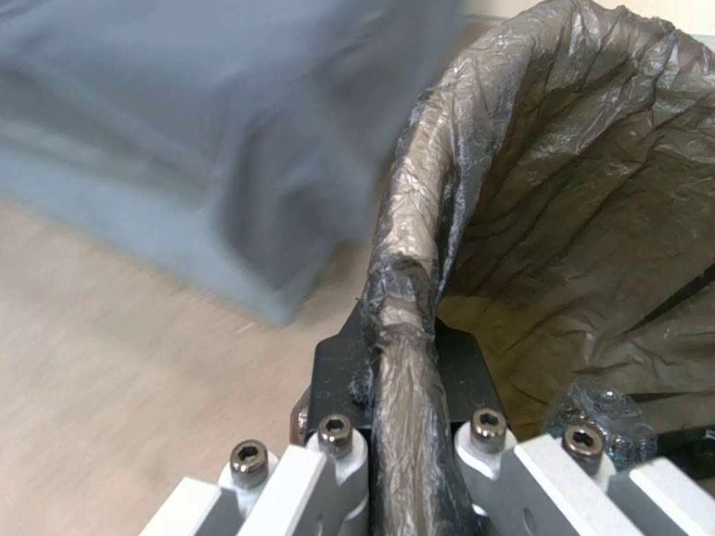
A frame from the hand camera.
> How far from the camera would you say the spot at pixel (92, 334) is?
about 25.0 in
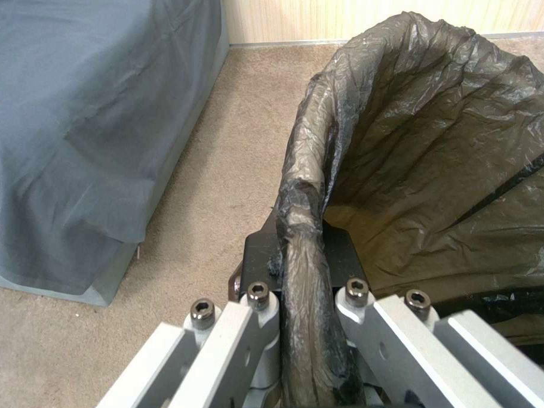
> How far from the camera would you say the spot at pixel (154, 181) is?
about 20.1 in
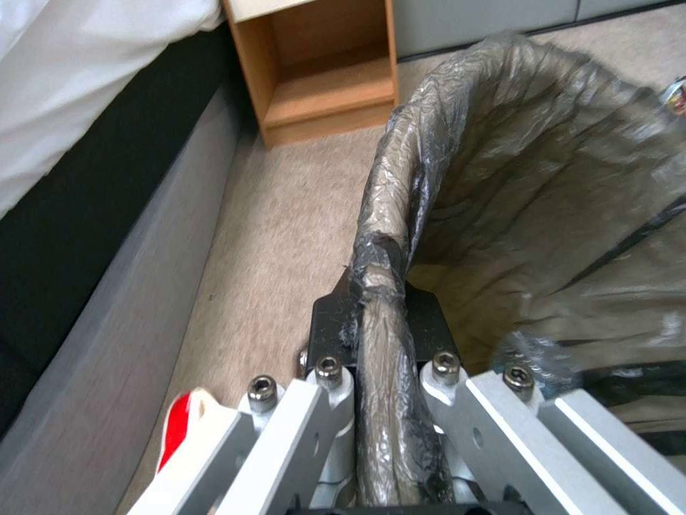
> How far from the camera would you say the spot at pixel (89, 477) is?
about 17.9 in
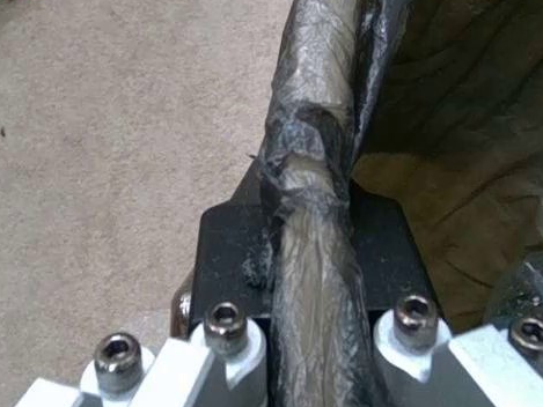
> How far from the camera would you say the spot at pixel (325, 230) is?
about 4.3 in
